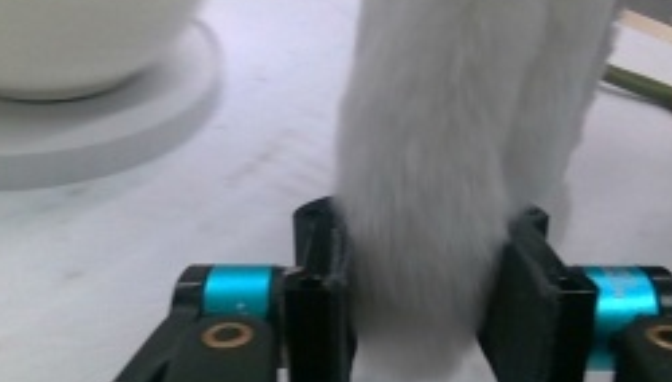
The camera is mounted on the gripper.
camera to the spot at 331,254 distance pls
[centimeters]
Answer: 9.1 centimeters
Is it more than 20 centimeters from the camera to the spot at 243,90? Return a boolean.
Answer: True
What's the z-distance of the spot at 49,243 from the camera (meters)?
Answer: 0.198 meters
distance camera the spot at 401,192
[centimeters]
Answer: 9.6 centimeters
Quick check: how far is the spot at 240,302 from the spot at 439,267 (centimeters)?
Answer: 3.3 centimeters
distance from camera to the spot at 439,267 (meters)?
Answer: 0.097 meters
